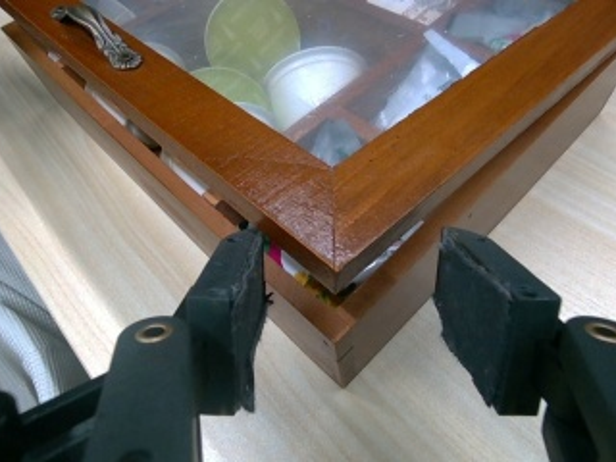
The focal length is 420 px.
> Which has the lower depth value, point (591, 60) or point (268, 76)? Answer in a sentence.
Depth-wise, of point (591, 60) and point (268, 76), the nearer is point (591, 60).
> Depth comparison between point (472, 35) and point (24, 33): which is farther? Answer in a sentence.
Of point (472, 35) and point (24, 33), the one farther from the camera is point (24, 33).
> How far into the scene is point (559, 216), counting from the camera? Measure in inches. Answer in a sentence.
Point (559, 216) lies at roughly 7.1 inches from the camera.
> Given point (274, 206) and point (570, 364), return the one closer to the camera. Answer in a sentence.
Looking at point (274, 206) and point (570, 364), what sits nearer the lens is point (570, 364).
